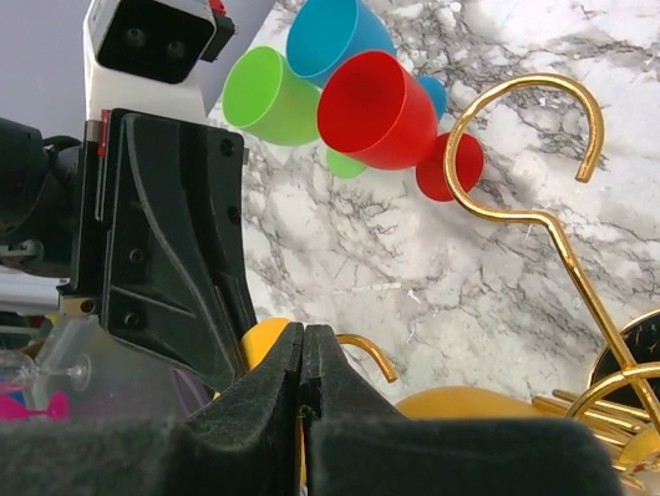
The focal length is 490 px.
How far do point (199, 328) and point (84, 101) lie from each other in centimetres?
66.3

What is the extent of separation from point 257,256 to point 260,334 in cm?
48.3

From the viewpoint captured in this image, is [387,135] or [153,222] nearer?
[153,222]

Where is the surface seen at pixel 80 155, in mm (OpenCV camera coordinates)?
(-112, -41, 220)

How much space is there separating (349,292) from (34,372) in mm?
613

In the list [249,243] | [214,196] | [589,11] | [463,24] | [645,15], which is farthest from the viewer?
[249,243]

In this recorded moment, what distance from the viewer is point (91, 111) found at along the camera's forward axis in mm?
215

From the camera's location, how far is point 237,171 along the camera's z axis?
0.24 meters

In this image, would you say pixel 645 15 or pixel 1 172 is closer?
pixel 1 172

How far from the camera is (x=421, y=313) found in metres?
0.50

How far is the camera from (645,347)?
1.172ft

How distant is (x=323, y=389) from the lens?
9.0 cm

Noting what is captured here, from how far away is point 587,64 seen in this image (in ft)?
1.47

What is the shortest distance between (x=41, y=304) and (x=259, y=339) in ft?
1.54

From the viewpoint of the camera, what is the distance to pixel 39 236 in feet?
0.85

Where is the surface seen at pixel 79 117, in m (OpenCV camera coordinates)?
(-0.375, -0.194, 0.737)

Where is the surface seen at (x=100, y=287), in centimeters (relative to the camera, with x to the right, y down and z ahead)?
(-10.9, 1.9, 23.0)

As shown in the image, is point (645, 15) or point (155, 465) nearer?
point (155, 465)

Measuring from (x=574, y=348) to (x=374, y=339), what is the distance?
199 millimetres

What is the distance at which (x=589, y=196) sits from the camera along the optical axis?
42.2 centimetres

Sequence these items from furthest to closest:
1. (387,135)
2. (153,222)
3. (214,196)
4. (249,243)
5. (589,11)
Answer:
(249,243), (589,11), (387,135), (214,196), (153,222)

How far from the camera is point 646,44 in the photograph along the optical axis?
420 mm

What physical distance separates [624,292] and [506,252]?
0.10m
